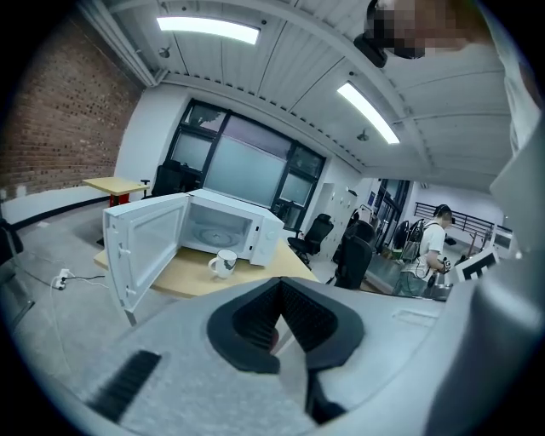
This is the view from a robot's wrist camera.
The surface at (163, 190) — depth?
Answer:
About 1.88 m from the camera.
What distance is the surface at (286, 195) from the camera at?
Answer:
Roughly 3.16 m.
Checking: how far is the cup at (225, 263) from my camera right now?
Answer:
Its depth is about 0.43 m.
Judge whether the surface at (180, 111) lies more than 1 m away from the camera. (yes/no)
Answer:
Yes.
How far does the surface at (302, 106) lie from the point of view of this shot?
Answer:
It's 1.91 m away.
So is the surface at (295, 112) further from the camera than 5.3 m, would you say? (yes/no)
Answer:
No.
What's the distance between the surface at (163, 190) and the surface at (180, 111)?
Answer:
1.66 m
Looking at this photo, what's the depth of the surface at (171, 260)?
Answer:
It's 0.41 m away.
